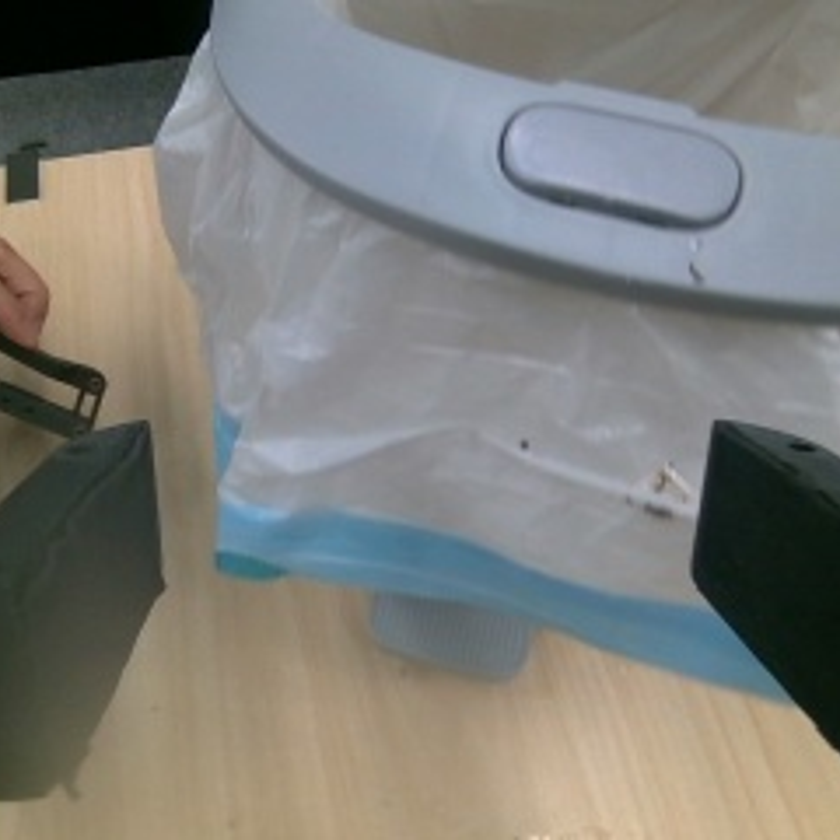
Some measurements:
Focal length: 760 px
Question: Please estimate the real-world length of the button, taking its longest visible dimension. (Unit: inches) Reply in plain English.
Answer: The span of the button along its longest direction is 1.6 inches.

